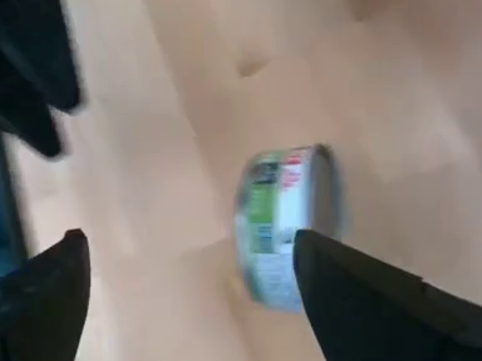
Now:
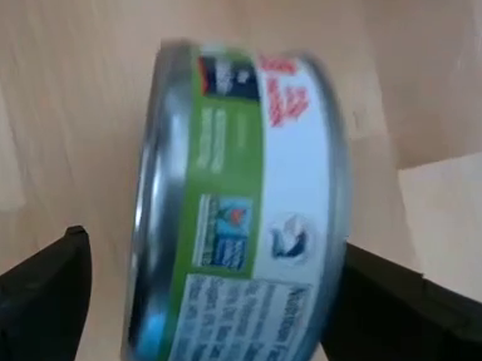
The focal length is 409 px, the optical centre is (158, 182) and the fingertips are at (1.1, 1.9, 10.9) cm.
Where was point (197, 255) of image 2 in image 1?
[255, 246]
